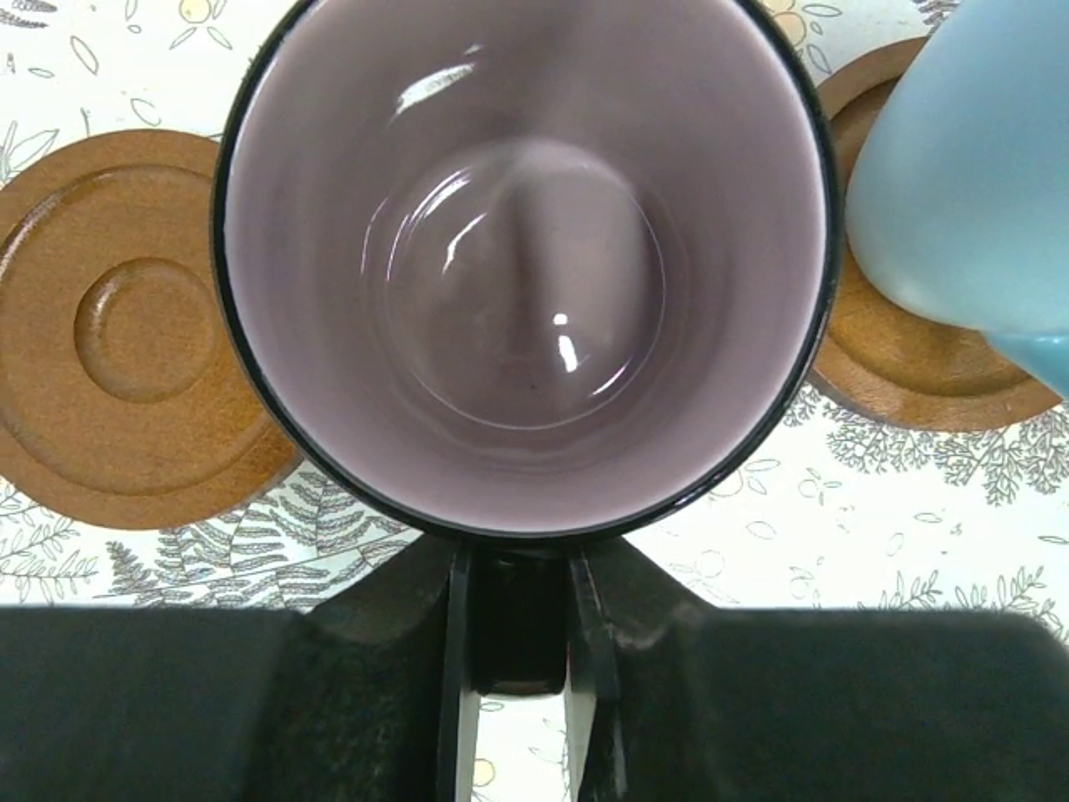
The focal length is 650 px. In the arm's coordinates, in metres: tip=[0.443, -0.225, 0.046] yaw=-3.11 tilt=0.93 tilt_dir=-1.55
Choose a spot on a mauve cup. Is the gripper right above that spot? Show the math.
Mauve cup: pixel (528, 238)
Where the gripper would land: (522, 490)
Offset right in the image ~ 0.001 m
Offset up in the image ~ 0.051 m
Image right, in the arm's axes = (cos(yaw), sin(yaw)) = (cos(-3.11), sin(-3.11)) = (-1.000, -0.032)
Image up, in the arm's axes = (-sin(yaw), cos(yaw)) = (0.032, -1.000)
Move = offset right * image right + offset up * image up = 0.001 * (-1.000, -0.032) + 0.051 * (0.032, -1.000) = (0.001, -0.051) m
Target = tip + move = (0.443, -0.225) + (0.001, -0.051) = (0.444, -0.276) m
Length of the move = sqrt(0.001**2 + (-0.051)**2) = 0.051 m
Lined up (within 0.02 m)? 0.051 >= 0.02, so no
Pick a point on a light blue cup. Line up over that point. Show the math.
Light blue cup: pixel (959, 184)
Where the gripper would land: (522, 490)
Offset right in the image ~ 0.082 m
Offset up in the image ~ 0.060 m
Image right, in the arm's axes = (cos(yaw), sin(yaw)) = (cos(-3.11), sin(-3.11)) = (-1.000, -0.032)
Image up, in the arm's axes = (-sin(yaw), cos(yaw)) = (0.032, -1.000)
Move = offset right * image right + offset up * image up = 0.082 * (-1.000, -0.032) + 0.060 * (0.032, -1.000) = (-0.080, -0.063) m
Target = tip + move = (0.443, -0.225) + (-0.080, -0.063) = (0.363, -0.288) m
Length of the move = sqrt((-0.080)**2 + (-0.063)**2) = 0.102 m
Already lined up (within 0.02 m)? 0.102 >= 0.02, so no
